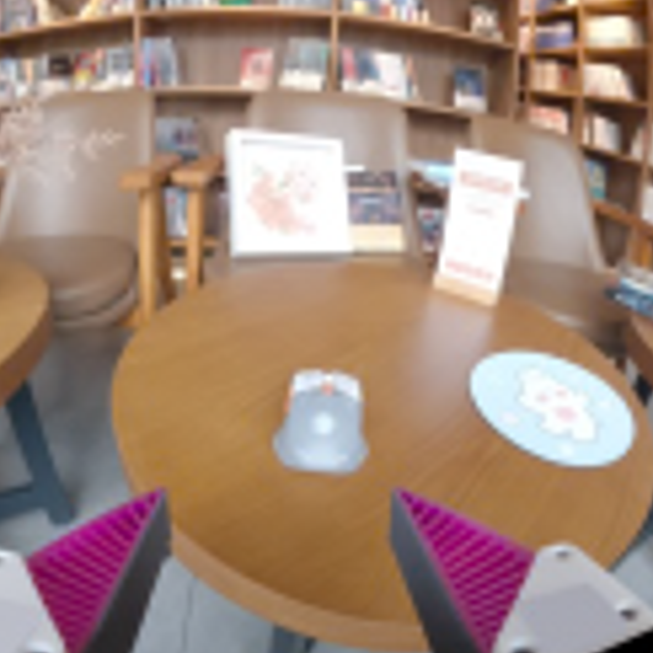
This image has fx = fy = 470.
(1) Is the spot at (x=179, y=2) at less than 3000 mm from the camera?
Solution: yep
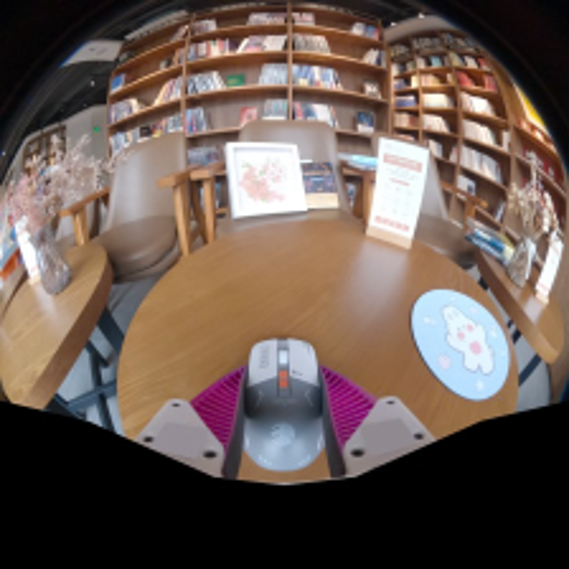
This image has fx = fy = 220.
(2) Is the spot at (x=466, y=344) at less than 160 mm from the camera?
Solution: nope
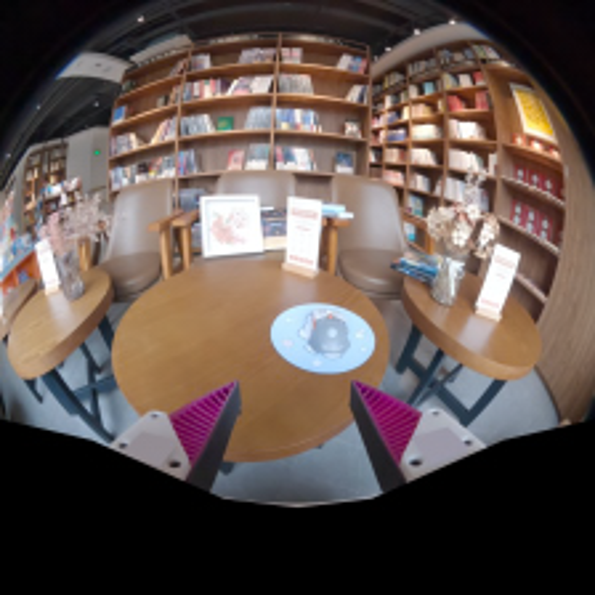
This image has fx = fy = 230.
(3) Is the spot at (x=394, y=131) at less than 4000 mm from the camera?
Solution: yep
